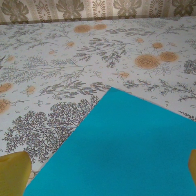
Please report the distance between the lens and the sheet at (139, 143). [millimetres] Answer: Roughly 176 millimetres.
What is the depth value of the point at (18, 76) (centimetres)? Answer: Looks like 27.5 centimetres.
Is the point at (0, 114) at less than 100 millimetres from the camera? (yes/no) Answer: No
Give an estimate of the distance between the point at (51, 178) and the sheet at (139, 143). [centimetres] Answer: Close to 9.9 centimetres.
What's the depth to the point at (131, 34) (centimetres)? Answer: Estimated at 33.4 centimetres.
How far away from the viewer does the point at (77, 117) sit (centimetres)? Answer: About 20.8 centimetres.
